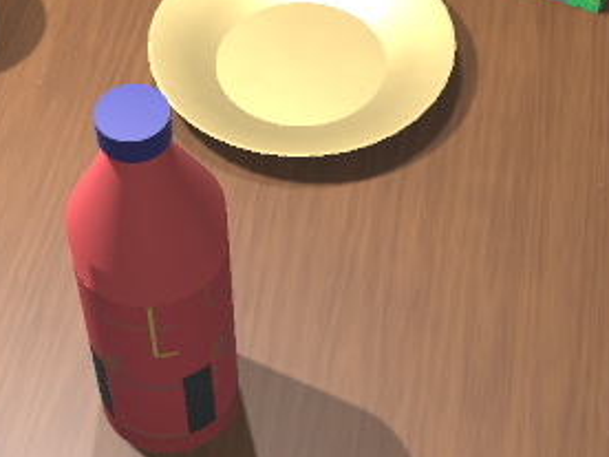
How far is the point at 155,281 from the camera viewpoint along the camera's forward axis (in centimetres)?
59.4

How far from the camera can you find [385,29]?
869 millimetres

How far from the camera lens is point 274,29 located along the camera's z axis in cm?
87.2

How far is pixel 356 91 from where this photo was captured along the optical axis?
84.2 centimetres

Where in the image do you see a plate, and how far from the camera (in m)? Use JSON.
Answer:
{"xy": [301, 45], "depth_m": 0.864}

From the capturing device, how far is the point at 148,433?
69.3cm

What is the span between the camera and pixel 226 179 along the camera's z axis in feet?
2.651

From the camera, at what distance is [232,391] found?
70.5 cm

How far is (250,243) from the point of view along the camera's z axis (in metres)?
0.782
